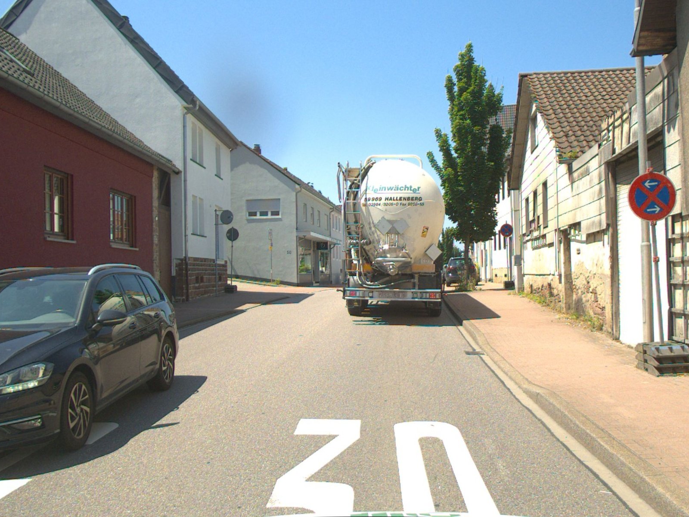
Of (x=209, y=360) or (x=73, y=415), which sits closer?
(x=73, y=415)

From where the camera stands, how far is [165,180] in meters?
25.3

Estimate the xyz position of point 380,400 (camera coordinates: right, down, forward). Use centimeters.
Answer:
(40, 147, 757)

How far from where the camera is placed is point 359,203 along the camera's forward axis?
16.2 meters

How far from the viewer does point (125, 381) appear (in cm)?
693

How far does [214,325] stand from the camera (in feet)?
58.0

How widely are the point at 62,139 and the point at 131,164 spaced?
4490mm

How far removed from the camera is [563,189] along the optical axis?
1629cm

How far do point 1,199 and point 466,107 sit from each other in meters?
20.6

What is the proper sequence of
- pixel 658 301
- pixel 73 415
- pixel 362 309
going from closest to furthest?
pixel 73 415
pixel 658 301
pixel 362 309

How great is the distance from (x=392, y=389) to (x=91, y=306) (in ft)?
12.7

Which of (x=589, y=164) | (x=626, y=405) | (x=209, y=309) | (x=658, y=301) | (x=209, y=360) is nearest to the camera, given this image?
(x=626, y=405)

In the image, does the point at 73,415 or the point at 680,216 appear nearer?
the point at 73,415

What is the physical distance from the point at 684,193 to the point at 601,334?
4796mm

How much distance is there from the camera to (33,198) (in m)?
14.3

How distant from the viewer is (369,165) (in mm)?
16459

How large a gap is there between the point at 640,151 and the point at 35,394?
378 inches

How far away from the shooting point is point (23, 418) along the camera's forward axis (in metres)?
5.61

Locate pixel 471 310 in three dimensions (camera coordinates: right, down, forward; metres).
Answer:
(3.47, 1.34, 18.83)

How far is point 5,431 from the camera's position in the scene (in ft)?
18.6

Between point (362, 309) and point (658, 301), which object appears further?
point (362, 309)

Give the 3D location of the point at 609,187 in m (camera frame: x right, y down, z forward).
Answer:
(4.77, -1.22, 12.34)

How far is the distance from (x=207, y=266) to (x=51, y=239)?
14.6 metres
